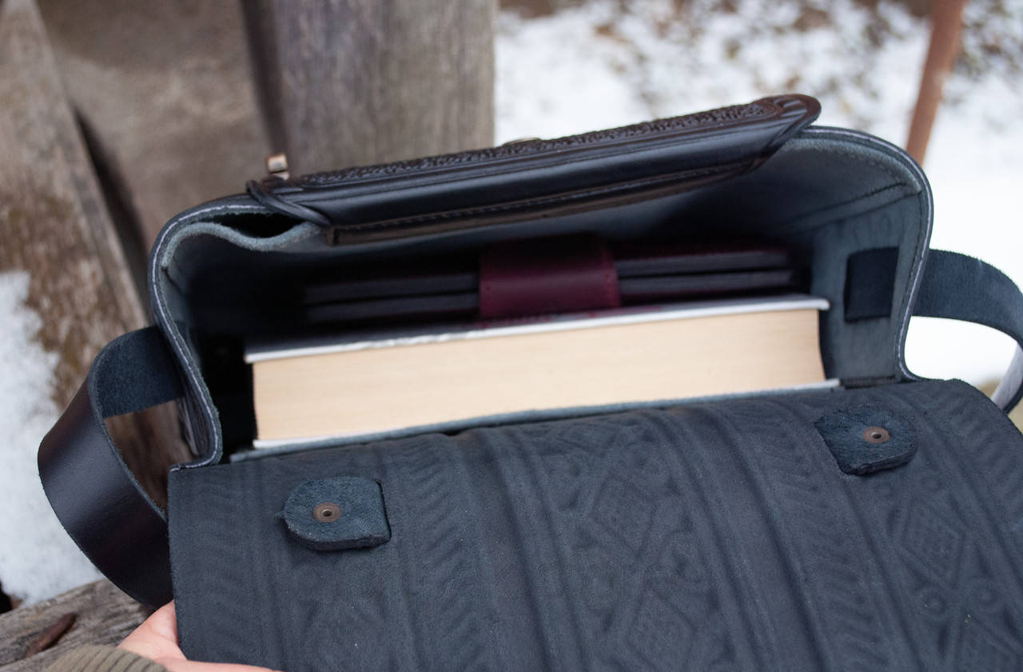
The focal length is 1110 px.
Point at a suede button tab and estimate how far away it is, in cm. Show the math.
Location: (868, 439)
Edges: (818, 431), (916, 446)
Apparent size = sqrt((916 - 818)^2 + (446 - 431)^2) = 99 px
Actual size ≈ 3.6 cm
Distance = focal length * actual size / apparent size = 1110 * 3.6 / 99 = 40.4 cm
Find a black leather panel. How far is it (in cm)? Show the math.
Location: (539, 172)
Edges: (261, 201), (814, 119)
Apparent size = sqrt((814 - 261)^2 + (201 - 119)^2) = 559 px
Actual size ≈ 21.3 cm
Distance = focal length * actual size / apparent size = 1110 * 21.3 / 559 = 42.3 cm
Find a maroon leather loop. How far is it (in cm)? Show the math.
Location: (547, 278)
Edges: (479, 283), (616, 273)
Apparent size = sqrt((616 - 479)^2 + (283 - 273)^2) = 137 px
Actual size ≈ 5.9 cm
Distance = focal length * actual size / apparent size = 1110 * 5.9 / 137 = 47.8 cm
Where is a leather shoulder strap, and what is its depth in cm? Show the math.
Location: (106, 474)
Edges: (113, 342), (119, 587)
Apparent size = sqrt((119 - 113)^2 + (587 - 342)^2) = 245 px
Actual size ≈ 8.9 cm
Distance = focal length * actual size / apparent size = 1110 * 8.9 / 245 = 40.3 cm
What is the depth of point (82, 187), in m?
0.64
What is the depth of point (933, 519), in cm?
38.8
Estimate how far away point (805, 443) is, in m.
0.41
